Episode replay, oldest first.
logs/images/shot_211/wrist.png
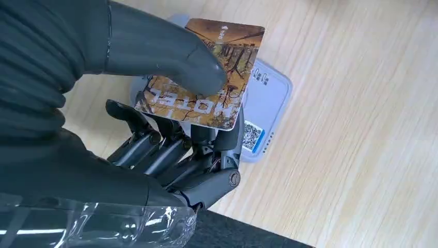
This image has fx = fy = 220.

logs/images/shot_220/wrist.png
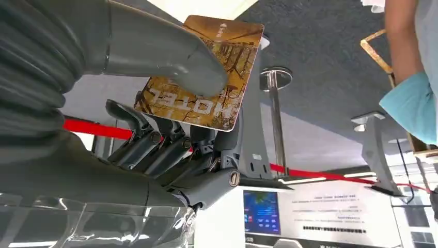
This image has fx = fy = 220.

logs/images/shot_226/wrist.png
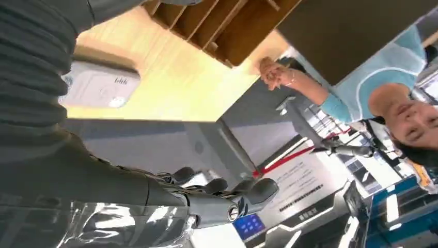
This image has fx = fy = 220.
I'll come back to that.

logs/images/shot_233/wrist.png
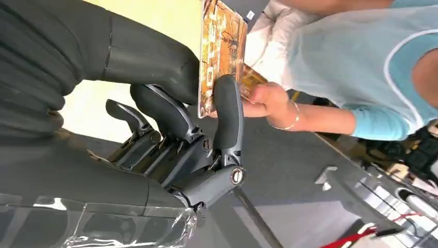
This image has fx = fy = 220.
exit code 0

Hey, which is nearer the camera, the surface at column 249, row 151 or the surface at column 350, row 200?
The surface at column 249, row 151.
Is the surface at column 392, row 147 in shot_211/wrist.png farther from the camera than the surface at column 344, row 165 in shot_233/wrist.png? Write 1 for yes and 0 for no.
0
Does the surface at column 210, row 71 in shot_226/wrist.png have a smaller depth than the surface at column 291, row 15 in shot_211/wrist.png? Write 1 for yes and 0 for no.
0
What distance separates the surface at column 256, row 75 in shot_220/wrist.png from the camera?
148.0 cm.
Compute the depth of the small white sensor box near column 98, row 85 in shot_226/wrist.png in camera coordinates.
36.3 cm.
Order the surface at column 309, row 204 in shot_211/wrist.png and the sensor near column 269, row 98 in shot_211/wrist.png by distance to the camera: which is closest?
The sensor near column 269, row 98 in shot_211/wrist.png.
